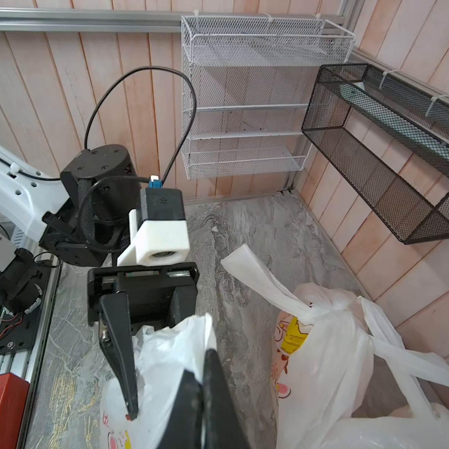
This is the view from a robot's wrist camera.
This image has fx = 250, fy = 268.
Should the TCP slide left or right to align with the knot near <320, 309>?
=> right
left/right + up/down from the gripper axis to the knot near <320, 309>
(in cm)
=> right by 16.5; down by 18.0
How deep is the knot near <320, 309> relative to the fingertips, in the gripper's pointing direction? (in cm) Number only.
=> 21.0
